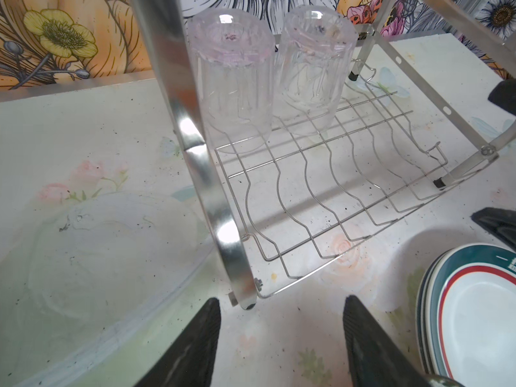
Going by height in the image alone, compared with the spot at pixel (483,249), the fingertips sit lower.
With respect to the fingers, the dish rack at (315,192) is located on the right.
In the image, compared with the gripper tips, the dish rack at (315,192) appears higher.
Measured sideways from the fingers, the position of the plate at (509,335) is 0.252 m right.
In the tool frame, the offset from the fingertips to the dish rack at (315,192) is 0.045 m right, 0.045 m down and 0.186 m forward.
